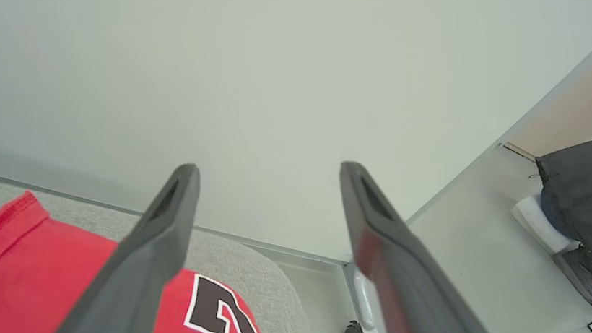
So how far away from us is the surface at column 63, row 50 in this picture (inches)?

Close to 17.0 inches.

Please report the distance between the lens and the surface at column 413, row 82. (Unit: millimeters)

Somewhere near 599 millimeters.

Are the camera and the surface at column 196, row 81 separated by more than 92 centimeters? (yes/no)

no

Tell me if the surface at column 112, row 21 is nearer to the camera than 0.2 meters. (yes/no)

no

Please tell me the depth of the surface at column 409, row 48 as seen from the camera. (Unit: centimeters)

About 55.3 centimeters.

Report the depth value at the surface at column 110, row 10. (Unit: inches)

That's 16.2 inches.

